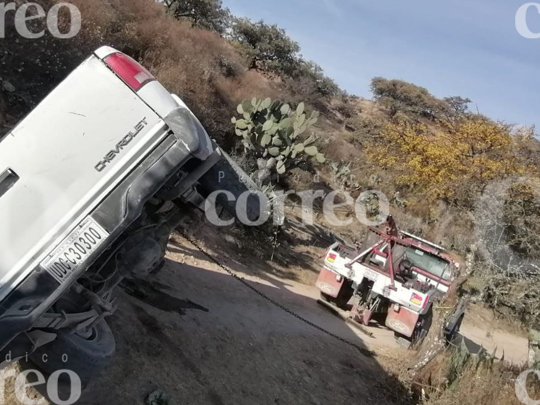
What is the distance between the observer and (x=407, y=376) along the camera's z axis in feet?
20.5

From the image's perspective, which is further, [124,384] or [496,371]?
[496,371]

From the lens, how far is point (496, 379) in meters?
5.08

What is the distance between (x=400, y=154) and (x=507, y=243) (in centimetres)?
1612

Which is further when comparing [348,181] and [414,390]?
[348,181]

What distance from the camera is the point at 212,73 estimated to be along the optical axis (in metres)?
17.4

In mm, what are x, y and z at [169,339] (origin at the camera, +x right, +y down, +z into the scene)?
(-1101, 1504, 5290)

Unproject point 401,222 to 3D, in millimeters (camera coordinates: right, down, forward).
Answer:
(5659, 870, 20352)

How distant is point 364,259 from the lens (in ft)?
31.5

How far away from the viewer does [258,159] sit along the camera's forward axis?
12.5 m

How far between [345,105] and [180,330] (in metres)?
34.1

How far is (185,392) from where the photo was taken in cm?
462

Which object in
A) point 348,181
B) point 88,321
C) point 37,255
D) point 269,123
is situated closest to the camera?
point 37,255

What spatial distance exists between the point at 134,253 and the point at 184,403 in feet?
5.24

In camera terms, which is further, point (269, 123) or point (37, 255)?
point (269, 123)

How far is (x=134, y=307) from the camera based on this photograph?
5.52m

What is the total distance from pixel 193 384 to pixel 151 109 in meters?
2.84

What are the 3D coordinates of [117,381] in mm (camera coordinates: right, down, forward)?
(-1378, 1614, 4365)

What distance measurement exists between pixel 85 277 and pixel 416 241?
7913 mm

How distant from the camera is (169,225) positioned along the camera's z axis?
160 inches

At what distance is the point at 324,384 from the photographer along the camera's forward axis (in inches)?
233

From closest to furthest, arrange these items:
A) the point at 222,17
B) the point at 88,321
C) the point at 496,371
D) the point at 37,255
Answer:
the point at 37,255
the point at 88,321
the point at 496,371
the point at 222,17

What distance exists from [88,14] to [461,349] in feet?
38.4
